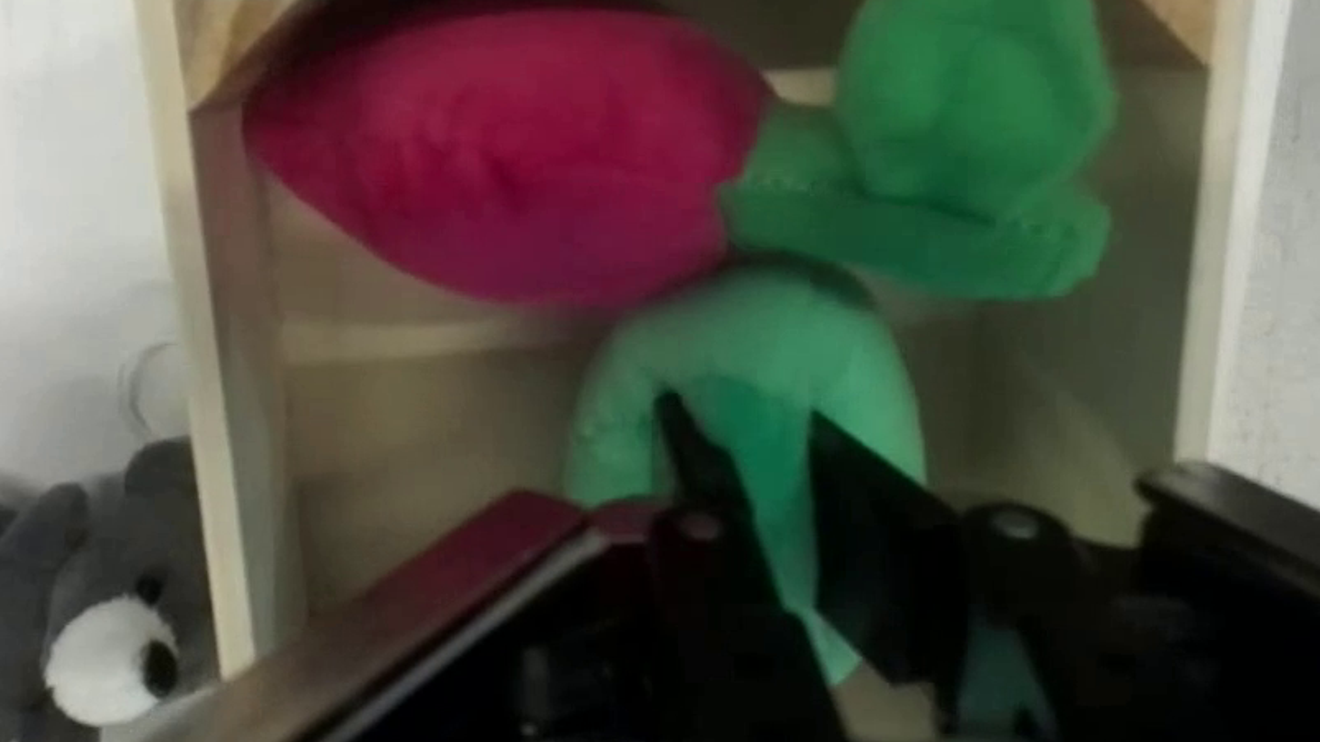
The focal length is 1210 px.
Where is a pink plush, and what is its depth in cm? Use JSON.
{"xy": [499, 125], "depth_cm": 15.7}
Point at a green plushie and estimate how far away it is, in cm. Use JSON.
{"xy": [769, 343], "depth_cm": 16.2}
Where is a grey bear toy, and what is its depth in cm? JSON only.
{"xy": [53, 594], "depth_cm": 19.2}
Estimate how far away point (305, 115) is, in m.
0.17
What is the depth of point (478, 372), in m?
0.22
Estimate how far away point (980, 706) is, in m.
0.10
